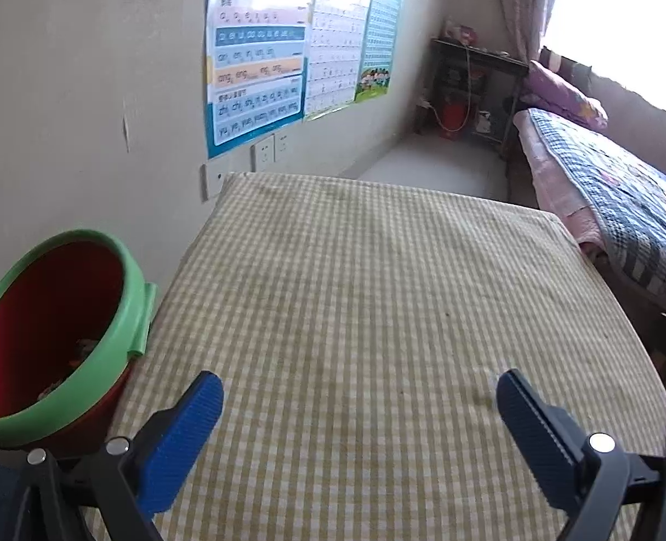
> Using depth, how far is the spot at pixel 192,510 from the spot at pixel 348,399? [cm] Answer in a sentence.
Measured in 3D, the distance from the spot at pixel 192,510 to the spot at pixel 348,399 is 13.6 centimeters.
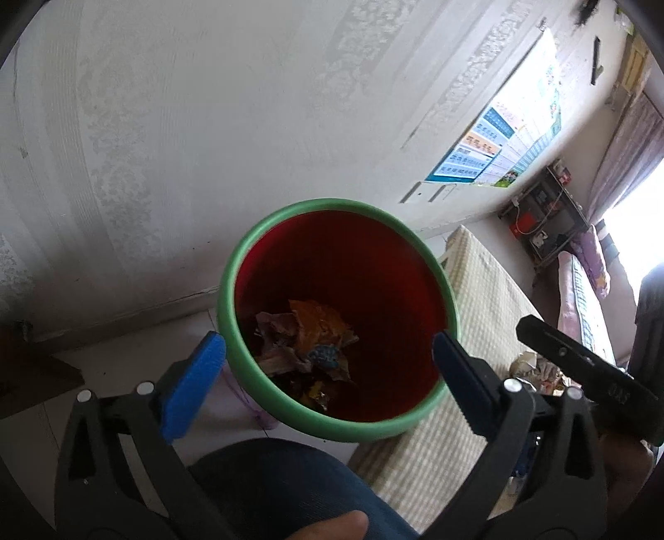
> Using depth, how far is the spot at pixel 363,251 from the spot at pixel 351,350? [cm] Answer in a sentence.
Measured in 3D, the distance from the spot at pixel 363,251 to the spot at pixel 351,350 is 19.0 centimeters.
